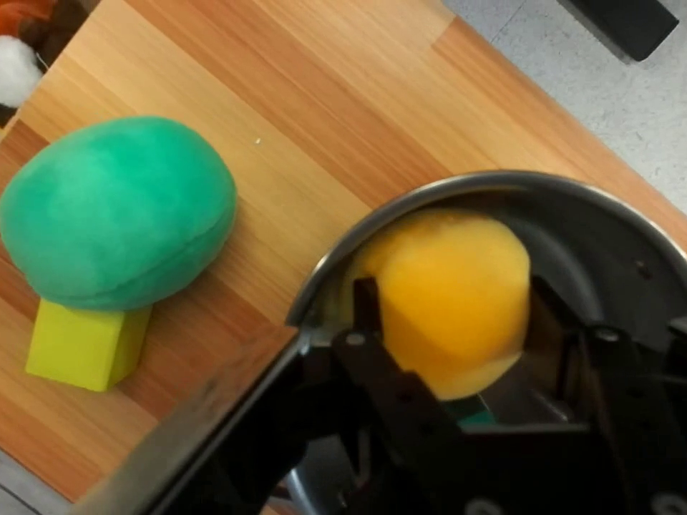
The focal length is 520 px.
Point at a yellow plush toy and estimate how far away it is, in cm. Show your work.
Pixel: (462, 315)
Endpoints: (446, 225), (469, 393)
Span in the image = √((469 - 446)² + (393 - 225)²) = 170 px
Real span ≈ 5.4 cm
Depth = focal length · real span / span in the image = 520 · 5.4 / 170 = 16.5 cm
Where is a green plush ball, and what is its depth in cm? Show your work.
Pixel: (122, 215)
Endpoints: (75, 131), (164, 297)
Span in the image = √((164 - 75)² + (297 - 131)²) = 188 px
Real span ≈ 5.7 cm
Depth = focal length · real span / span in the image = 520 · 5.7 / 188 = 15.8 cm
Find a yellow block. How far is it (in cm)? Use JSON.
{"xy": [76, 347], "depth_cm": 18.1}
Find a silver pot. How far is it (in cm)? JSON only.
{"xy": [602, 236], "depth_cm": 18.6}
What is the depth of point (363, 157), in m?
0.207
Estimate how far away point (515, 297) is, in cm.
15.8
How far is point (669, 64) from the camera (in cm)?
77.3
